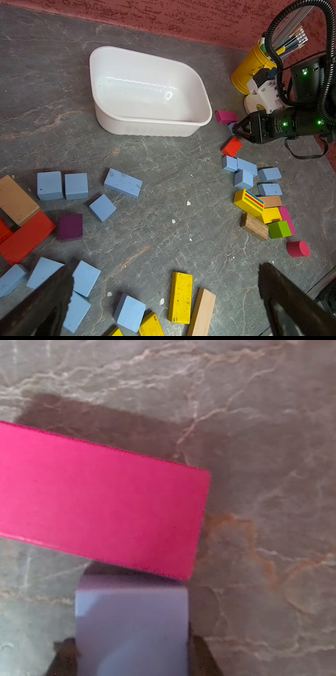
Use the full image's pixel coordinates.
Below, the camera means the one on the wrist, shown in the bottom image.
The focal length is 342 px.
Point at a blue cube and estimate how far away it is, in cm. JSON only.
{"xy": [131, 612], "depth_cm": 9.1}
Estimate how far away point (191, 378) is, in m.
0.109
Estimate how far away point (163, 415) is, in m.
0.108
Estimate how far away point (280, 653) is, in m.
0.106
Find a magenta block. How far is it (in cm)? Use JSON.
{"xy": [90, 497], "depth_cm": 9.2}
